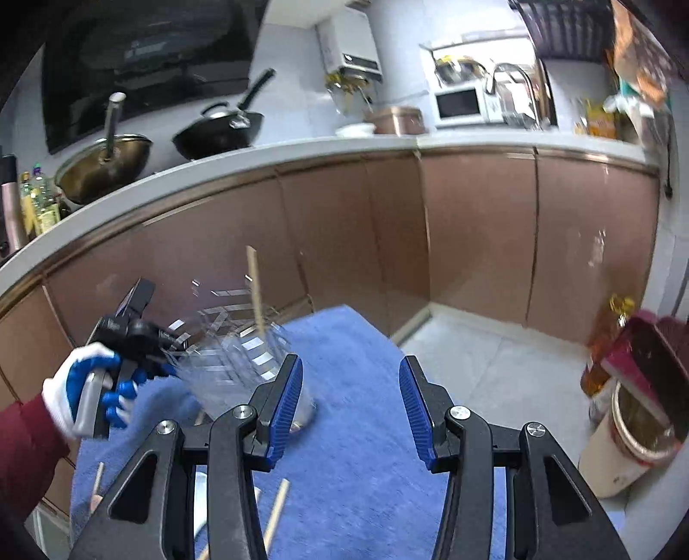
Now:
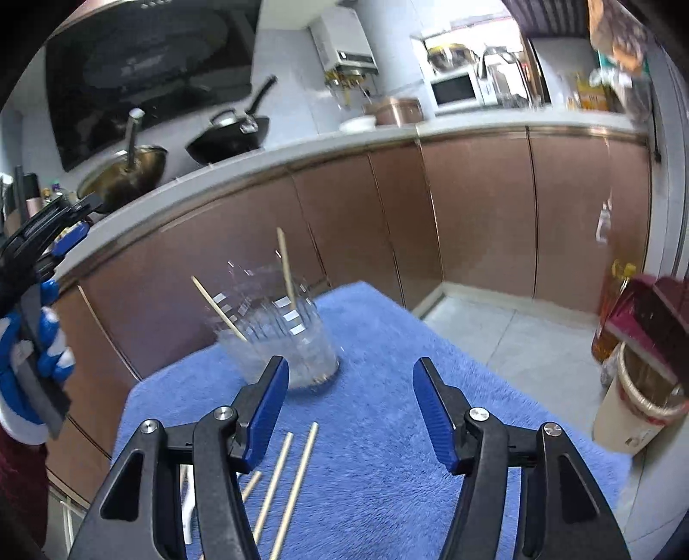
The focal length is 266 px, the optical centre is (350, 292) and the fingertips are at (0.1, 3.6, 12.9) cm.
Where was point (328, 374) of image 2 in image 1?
[303, 421]
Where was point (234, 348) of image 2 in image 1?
[198, 378]
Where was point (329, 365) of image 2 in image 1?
[304, 410]
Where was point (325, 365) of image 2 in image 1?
[299, 410]
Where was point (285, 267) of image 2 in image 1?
[255, 291]
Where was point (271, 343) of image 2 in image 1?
[241, 374]
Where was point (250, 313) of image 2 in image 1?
[215, 341]
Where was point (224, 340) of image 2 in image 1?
[185, 370]
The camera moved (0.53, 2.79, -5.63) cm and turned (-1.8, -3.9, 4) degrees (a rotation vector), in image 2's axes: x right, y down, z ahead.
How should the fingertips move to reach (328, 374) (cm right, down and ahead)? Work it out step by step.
Match in image 1: (303, 421)
Lens distortion: too large to triangulate
Estimated depth ~ 33.5 cm
Right of the camera ~ -2.9 cm
Down from the camera ~ 10.6 cm
Offset = (right, down, depth) - fingertips = (-2.9, 10.6, 33.5) - (0.1, 3.6, 12.9) = (-3.0, 7.0, 20.6) cm
Between the fingers? no
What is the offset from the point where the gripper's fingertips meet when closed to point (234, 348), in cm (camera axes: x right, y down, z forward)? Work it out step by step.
Match in image 1: (198, 378)
Lens distortion: too large to triangulate
Estimated depth ~ 31.1 cm
Right of the camera ~ -14.8 cm
Down from the camera ~ 7.0 cm
Offset = (right, down, depth) - fingertips = (-14.8, 7.0, 31.1) - (0.1, 3.6, 12.9) = (-14.9, 3.4, 18.2) cm
Between the fingers? no
